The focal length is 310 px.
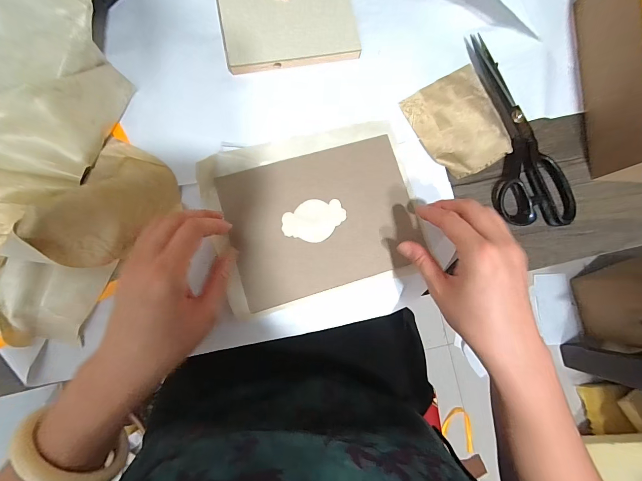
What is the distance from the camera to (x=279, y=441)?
22.1 centimetres

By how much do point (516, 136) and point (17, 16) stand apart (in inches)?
19.94

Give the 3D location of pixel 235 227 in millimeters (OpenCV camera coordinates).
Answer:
(-91, -14, 335)

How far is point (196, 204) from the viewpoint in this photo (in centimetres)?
34.3

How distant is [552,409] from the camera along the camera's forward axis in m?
0.244

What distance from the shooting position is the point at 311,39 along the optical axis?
36.3 centimetres

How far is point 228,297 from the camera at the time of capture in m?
0.316

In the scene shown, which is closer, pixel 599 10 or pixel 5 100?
pixel 5 100

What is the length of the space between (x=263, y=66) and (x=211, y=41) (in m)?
0.073

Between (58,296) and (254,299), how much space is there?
19.1 centimetres

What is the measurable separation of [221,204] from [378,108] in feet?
0.698

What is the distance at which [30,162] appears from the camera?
276mm

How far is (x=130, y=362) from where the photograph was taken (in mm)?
216

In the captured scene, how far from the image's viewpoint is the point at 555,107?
1.259 feet

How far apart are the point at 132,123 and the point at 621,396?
1486 millimetres

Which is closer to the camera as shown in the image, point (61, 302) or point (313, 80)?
point (61, 302)

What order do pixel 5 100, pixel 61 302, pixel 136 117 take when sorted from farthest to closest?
pixel 136 117, pixel 61 302, pixel 5 100

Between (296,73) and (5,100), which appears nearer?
(5,100)

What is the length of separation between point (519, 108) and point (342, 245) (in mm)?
272

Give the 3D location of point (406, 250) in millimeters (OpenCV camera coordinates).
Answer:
(83, 9, 304)

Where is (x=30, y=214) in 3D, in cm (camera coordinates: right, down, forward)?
(-22.9, -2.0, 24.6)

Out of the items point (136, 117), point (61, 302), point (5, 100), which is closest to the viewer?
point (5, 100)

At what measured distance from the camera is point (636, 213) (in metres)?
0.365
